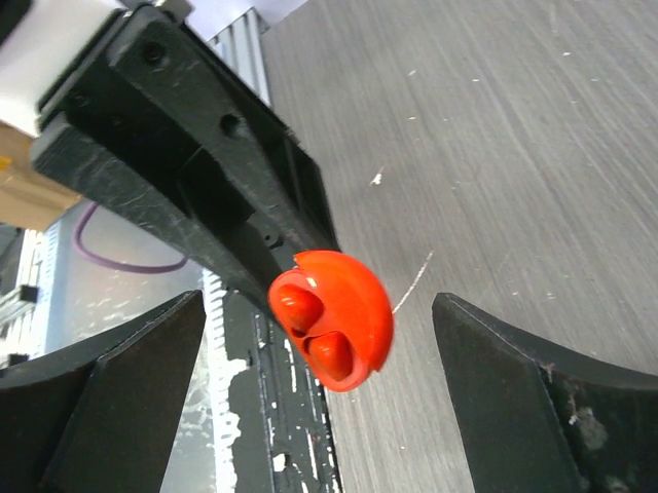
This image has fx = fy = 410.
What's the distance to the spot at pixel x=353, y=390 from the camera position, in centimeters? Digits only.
33.8
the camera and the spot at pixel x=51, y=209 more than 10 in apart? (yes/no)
Yes.
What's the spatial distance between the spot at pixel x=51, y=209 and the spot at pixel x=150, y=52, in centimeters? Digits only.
69.1
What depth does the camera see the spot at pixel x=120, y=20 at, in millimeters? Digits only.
133
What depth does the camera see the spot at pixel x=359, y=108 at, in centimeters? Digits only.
43.4
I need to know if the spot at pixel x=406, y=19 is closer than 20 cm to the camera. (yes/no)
No.
